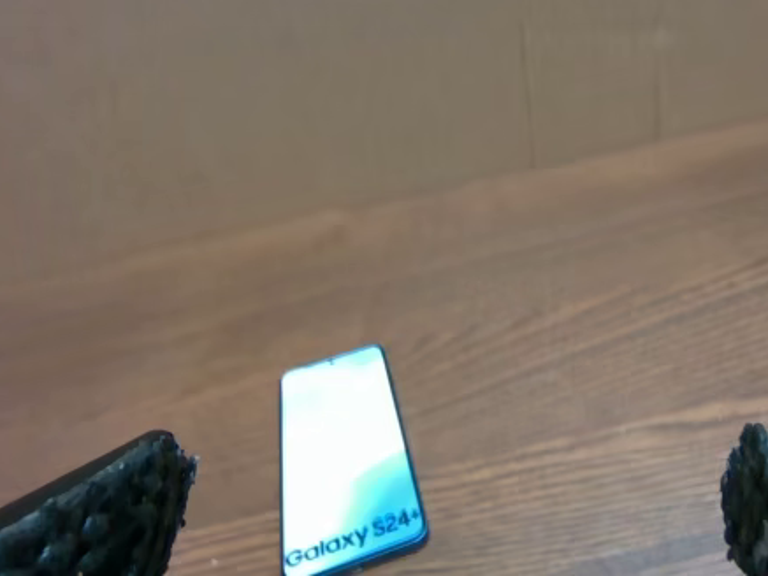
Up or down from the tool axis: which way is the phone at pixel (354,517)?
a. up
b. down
b

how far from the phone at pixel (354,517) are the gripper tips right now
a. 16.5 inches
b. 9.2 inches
b

